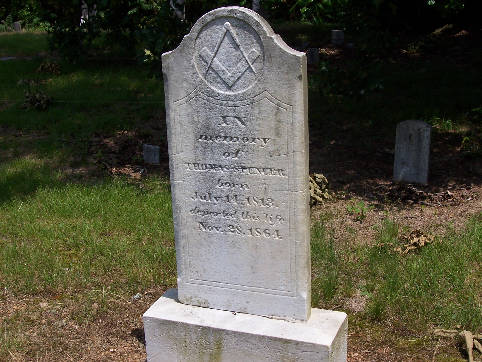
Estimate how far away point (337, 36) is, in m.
12.652
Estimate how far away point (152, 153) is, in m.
6.149
